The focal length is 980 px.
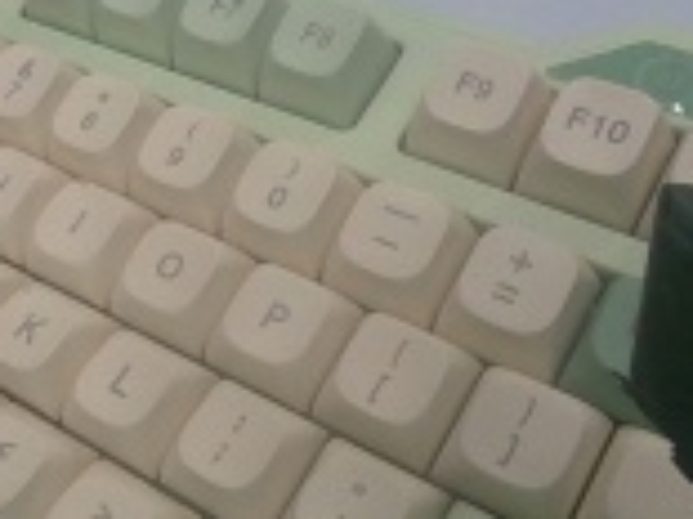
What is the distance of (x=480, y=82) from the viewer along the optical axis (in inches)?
5.93

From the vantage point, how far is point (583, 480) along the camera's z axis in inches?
4.95

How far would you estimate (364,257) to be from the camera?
0.14 m

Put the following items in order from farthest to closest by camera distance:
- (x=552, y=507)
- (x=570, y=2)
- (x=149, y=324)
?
(x=570, y=2)
(x=149, y=324)
(x=552, y=507)

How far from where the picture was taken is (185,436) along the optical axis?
0.13 m

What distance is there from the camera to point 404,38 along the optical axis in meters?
0.17

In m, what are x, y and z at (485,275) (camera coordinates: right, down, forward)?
(0.018, 0.002, 0.136)

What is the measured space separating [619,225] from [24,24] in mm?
118

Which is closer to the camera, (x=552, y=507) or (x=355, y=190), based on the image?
(x=552, y=507)

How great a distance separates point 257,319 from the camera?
0.460ft

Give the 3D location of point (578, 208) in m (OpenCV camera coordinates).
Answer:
(0.033, -0.007, 0.146)

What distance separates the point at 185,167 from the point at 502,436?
64 millimetres

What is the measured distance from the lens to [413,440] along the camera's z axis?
13.0cm

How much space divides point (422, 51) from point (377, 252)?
0.143 ft

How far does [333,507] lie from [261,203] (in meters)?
0.05

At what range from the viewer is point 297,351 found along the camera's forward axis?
0.449 feet

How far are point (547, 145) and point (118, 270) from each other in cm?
6.7

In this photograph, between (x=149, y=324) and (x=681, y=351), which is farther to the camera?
(x=149, y=324)

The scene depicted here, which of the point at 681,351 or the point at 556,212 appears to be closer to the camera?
the point at 681,351

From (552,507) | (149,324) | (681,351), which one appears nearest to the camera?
(681,351)

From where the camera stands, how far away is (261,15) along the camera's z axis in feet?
0.54

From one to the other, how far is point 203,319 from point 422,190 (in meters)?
0.04

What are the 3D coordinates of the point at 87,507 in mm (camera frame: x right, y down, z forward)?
(-35, 34, 128)
